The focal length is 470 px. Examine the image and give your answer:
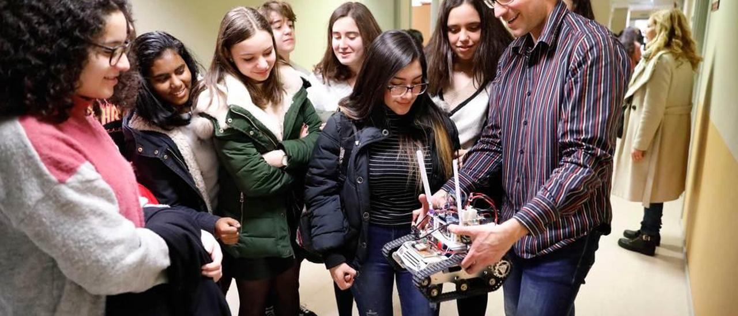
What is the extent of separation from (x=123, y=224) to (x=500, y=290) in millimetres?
2189

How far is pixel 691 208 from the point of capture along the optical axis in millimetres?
2814

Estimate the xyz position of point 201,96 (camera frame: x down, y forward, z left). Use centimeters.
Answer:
(-20, 151, 54)

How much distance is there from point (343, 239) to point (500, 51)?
89cm

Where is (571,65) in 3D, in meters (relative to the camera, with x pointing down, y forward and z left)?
(-0.21, 1.05, -0.46)

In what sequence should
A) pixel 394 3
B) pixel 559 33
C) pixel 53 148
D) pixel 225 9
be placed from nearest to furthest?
pixel 53 148 < pixel 559 33 < pixel 225 9 < pixel 394 3

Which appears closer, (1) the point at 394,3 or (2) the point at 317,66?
(2) the point at 317,66

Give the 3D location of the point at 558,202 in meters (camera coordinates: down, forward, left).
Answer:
(0.10, 1.01, -0.41)

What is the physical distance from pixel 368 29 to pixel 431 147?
0.77 m

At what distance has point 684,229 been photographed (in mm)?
3211

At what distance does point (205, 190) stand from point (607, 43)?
1.24 m

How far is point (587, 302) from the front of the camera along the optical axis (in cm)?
248

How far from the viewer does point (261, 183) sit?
151cm

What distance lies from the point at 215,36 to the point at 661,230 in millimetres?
3348

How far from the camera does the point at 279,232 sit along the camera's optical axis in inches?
64.2

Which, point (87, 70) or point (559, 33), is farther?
point (559, 33)

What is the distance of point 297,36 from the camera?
3.62 meters

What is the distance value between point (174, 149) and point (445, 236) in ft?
2.79

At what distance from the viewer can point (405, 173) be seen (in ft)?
4.74

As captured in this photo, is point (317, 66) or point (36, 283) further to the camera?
point (317, 66)

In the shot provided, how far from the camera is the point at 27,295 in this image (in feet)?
2.57

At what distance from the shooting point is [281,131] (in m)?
1.64

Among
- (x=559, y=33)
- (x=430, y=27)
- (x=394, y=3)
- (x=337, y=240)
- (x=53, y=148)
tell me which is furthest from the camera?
(x=430, y=27)
